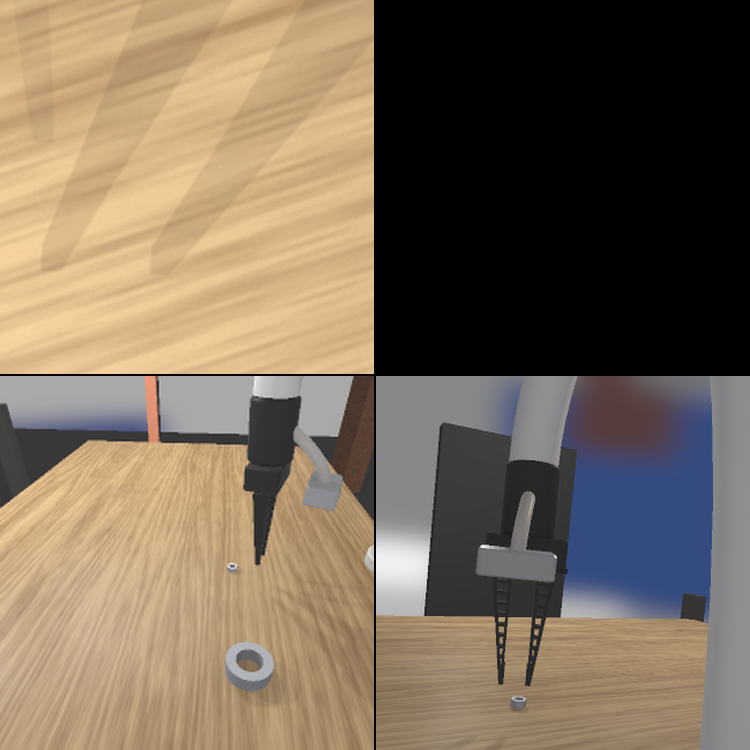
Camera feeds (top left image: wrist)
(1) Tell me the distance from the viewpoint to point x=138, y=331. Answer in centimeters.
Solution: Maybe 16.0 centimeters.
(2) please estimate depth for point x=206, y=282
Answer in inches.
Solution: It's 6.4 inches away.
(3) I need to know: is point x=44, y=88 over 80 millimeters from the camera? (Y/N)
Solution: Y
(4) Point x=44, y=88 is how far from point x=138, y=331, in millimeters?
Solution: Roughly 69 millimeters.
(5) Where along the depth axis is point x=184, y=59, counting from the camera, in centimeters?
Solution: About 15.8 centimeters.
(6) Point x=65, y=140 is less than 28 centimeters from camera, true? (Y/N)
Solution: Y
